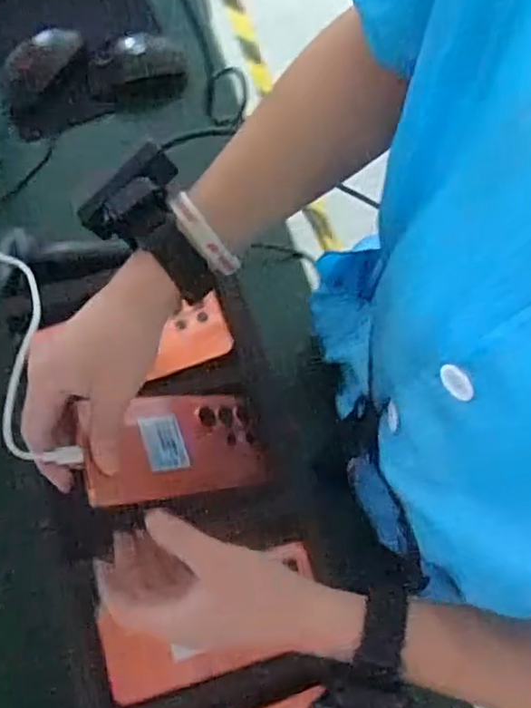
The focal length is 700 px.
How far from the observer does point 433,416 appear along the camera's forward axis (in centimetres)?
36.1

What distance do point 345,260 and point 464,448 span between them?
25.6 cm

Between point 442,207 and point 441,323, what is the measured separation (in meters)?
0.056

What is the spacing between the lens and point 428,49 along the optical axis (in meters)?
0.333

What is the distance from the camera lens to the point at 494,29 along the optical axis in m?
0.287

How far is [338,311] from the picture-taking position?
57.5 cm

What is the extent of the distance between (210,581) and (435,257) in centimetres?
23.0

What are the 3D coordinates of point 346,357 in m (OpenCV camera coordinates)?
(0.065, 0.003, 0.561)

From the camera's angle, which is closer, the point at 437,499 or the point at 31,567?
the point at 437,499

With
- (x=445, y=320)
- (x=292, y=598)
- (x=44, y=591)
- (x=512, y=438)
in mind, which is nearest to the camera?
(x=512, y=438)

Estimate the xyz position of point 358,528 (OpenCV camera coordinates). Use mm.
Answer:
(75, 141, 558)

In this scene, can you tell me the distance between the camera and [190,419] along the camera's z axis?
0.545m

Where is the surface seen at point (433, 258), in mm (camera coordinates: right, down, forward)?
(83, -47, 349)

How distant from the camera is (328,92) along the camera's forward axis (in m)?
0.437

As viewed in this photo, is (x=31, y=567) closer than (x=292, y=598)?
No

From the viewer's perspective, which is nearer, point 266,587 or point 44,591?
point 266,587

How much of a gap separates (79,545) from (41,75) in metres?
0.519

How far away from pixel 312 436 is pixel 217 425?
0.286 ft

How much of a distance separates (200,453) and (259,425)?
2.53 inches

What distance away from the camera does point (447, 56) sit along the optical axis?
32.0cm

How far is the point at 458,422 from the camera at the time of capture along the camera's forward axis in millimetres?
339

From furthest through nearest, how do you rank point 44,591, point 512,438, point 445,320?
point 44,591 → point 445,320 → point 512,438

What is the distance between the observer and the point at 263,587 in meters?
0.415
